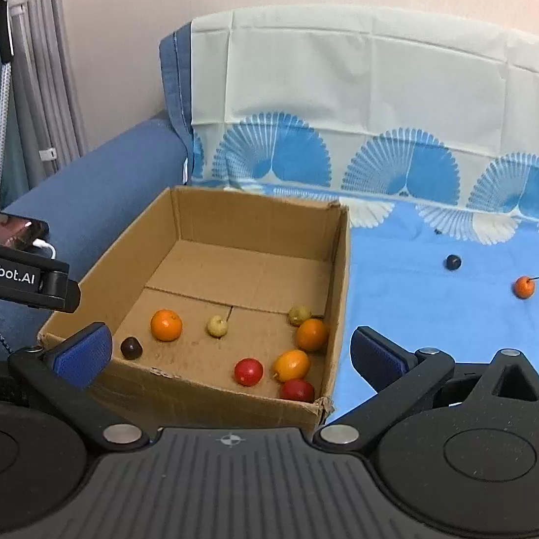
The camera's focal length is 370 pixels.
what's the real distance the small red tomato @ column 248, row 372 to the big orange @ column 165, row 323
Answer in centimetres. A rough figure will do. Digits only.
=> 12
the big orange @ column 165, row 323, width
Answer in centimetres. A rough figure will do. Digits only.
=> 4
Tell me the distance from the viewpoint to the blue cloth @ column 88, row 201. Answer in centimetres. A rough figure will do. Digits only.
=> 53
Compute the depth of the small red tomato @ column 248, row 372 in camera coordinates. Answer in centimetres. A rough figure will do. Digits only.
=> 37
